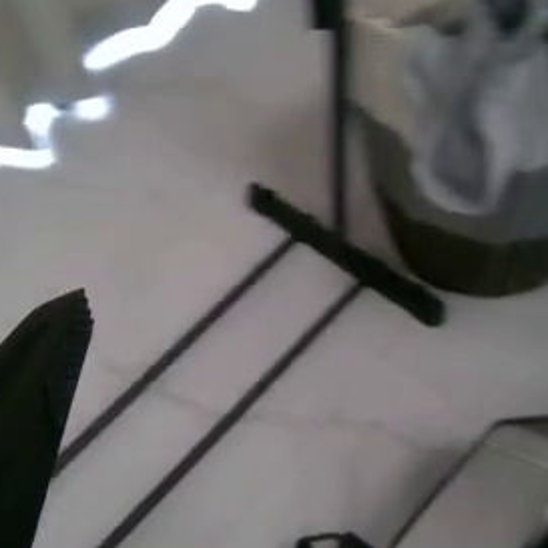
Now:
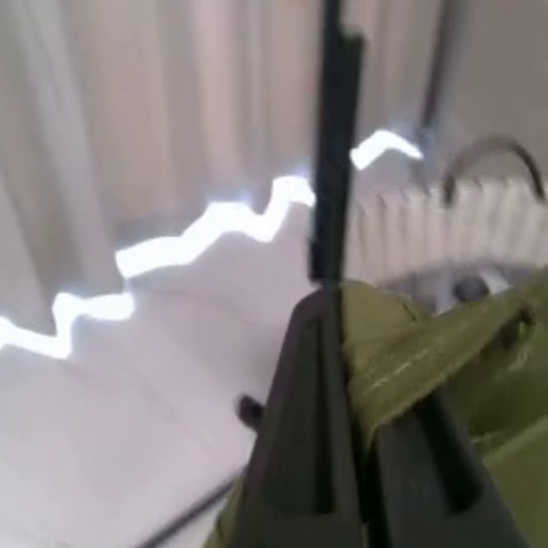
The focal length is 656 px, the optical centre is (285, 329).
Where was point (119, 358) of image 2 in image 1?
[111, 165]
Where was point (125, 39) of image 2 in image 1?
out of view
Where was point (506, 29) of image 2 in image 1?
out of view
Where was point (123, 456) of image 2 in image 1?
[136, 264]
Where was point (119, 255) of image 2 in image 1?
[86, 51]
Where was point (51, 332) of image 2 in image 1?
[30, 145]
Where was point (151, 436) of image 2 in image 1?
[161, 240]
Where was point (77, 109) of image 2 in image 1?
out of view
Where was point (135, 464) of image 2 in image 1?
[150, 270]
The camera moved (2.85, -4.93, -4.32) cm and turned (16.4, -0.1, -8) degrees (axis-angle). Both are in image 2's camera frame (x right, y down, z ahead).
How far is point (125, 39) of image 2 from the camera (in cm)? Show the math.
Match in image 1: out of view, so can't triangulate
Depth ≈ 116.0 cm
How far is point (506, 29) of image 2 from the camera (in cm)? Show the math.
Match in image 1: out of view, so can't triangulate
Depth ≈ 141.8 cm
